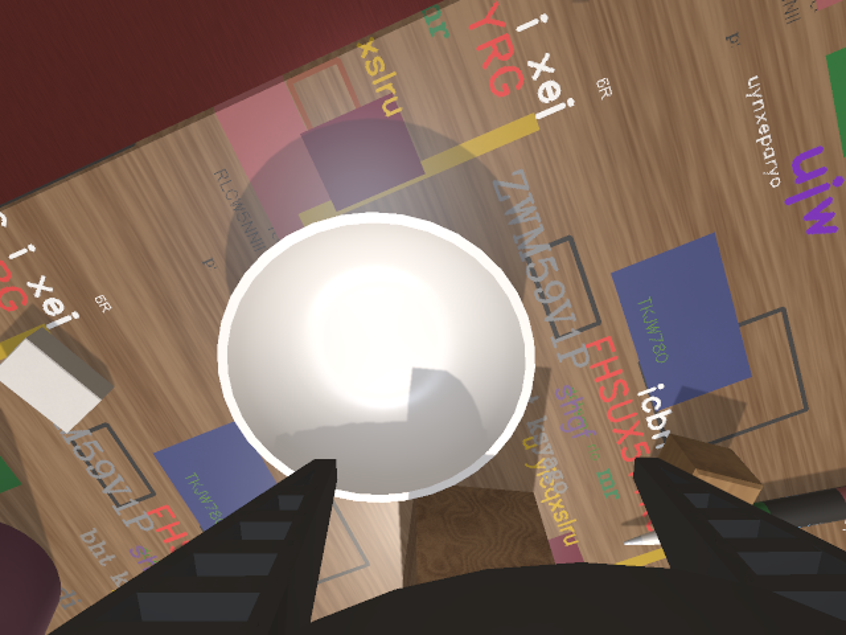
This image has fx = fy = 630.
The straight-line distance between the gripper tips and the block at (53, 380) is 16.3 cm.
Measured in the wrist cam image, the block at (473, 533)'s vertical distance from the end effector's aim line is 7.2 cm down.
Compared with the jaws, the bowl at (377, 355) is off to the left.
